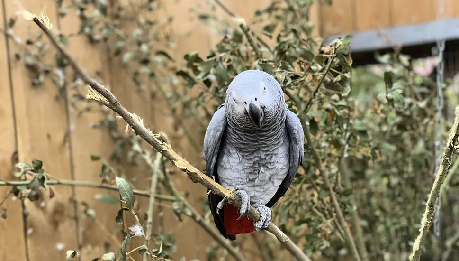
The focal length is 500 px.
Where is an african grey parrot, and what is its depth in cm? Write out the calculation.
Location: (252, 151)
Endpoints: (235, 239), (262, 71)
Size in pixels = √((262 - 235)² + (239 - 71)²) = 170 px
True size ≈ 25.0 cm
Distance from the camera = focal length × true size / size in pixels = 500 × 25.0 / 170 = 73.5 cm
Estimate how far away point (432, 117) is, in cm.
106.9
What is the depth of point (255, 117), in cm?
61.8
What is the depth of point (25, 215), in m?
1.029
